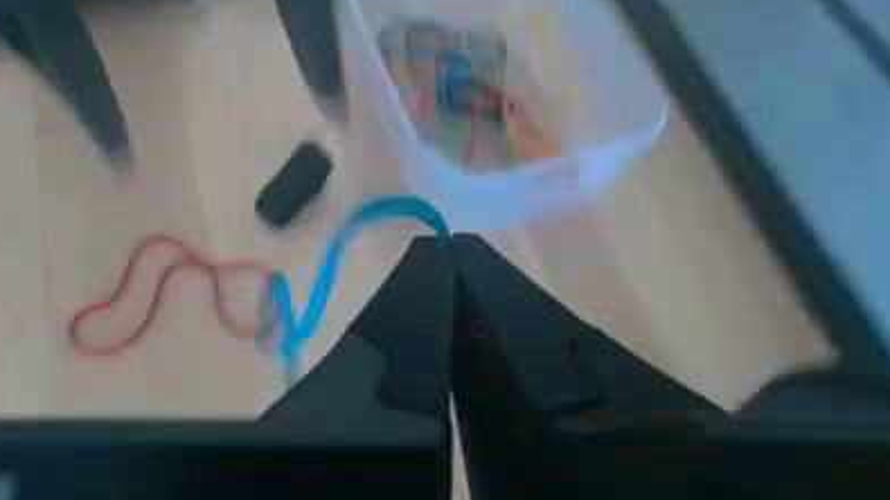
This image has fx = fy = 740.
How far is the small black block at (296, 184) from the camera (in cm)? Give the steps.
True size ≈ 5.5 cm
Endpoints: (264, 222), (324, 151)
Size in pixels = sqrt((324 - 264)^2 + (222 - 151)^2) = 93 px
Distance from the camera = focal length * true size / size in pixels = 740 * 5.5 / 93 = 43.8 cm
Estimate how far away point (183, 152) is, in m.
0.47
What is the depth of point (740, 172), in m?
0.47
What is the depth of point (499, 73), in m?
0.52
